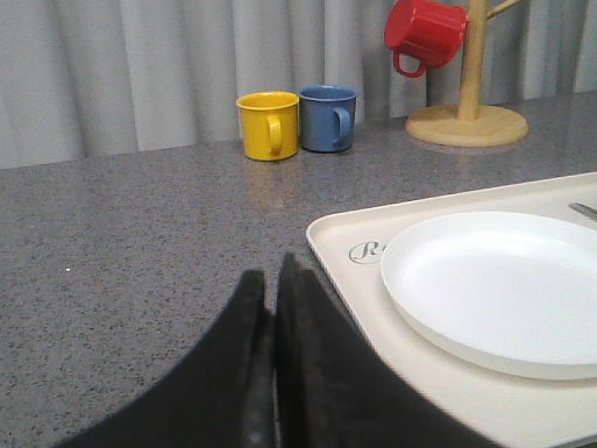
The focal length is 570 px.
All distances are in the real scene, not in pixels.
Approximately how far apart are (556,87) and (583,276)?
551 millimetres

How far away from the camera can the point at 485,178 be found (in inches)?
24.04

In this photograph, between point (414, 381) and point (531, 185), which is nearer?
point (414, 381)

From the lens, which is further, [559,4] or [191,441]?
[559,4]

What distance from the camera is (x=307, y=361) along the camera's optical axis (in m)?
0.085

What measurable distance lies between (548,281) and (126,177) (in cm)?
45.9

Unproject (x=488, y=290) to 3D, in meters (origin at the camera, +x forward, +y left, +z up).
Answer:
(0.419, -0.135, -0.047)

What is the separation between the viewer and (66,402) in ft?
1.120

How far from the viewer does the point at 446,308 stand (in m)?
0.402

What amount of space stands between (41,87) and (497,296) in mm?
559

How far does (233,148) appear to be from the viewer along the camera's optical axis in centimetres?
73.8

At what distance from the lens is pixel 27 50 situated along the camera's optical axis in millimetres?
647

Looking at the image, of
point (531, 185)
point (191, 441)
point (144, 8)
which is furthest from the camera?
point (144, 8)

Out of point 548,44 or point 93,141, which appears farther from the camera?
point 548,44

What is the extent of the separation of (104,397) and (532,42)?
0.757m

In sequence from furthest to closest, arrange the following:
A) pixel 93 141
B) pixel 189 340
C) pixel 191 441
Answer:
pixel 93 141 → pixel 189 340 → pixel 191 441

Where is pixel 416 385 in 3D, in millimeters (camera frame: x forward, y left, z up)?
(341, -67, -92)

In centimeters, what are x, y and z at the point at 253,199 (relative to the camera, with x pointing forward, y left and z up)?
(59.0, 4.7, 2.5)

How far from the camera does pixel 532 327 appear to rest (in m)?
0.380

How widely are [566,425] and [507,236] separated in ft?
0.629

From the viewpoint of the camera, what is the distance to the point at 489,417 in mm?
318

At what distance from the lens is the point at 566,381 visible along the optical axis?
33.8 cm
